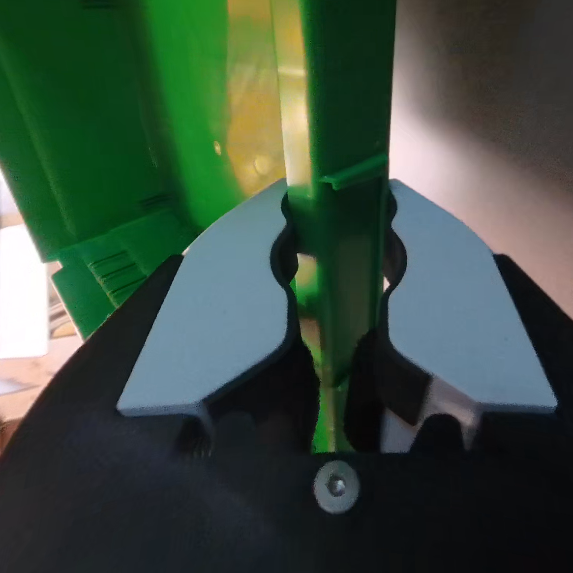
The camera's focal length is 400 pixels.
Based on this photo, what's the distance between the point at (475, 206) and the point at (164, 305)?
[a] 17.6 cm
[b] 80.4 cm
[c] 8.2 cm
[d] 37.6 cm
a
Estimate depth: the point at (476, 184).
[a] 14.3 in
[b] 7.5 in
b
